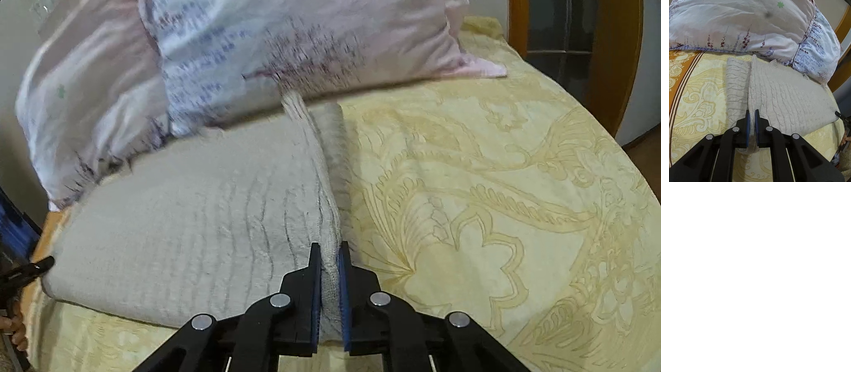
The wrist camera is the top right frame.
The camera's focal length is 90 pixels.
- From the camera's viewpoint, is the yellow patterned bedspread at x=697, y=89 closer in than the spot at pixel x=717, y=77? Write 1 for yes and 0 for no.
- 1
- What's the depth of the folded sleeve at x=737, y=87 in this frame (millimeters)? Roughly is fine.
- 151 millimetres
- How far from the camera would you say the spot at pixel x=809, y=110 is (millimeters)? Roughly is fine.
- 190 millimetres
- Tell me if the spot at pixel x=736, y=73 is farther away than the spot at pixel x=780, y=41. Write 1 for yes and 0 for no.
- 0
